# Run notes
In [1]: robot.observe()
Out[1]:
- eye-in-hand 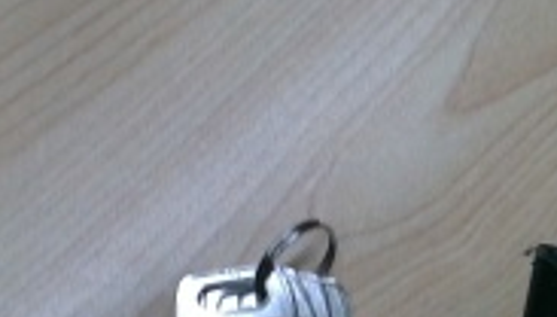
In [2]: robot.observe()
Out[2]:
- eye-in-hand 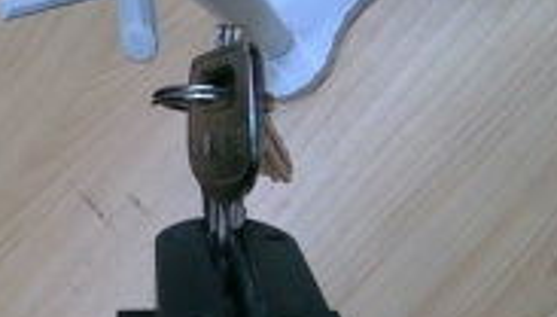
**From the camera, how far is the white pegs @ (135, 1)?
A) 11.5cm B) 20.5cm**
A

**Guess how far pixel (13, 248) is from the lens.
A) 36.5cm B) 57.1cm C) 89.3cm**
A

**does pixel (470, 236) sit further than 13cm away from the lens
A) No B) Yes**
B

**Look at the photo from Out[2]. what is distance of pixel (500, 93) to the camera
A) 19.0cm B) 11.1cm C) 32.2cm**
C

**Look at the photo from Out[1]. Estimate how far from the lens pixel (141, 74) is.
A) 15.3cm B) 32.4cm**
A

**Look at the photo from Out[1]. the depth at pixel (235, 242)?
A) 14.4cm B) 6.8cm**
A

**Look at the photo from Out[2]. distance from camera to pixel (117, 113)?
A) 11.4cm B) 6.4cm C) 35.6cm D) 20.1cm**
C

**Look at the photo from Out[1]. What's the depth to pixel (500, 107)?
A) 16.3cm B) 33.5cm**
A

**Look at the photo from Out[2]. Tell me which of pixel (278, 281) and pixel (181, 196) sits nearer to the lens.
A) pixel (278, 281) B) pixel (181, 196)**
A

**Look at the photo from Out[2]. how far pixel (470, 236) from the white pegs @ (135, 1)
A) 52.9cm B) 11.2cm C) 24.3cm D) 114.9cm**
C

